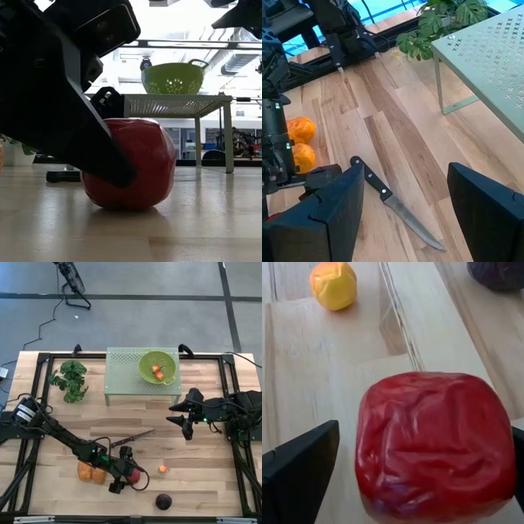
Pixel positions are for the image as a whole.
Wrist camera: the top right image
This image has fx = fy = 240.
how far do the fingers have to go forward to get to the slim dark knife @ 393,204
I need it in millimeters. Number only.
199
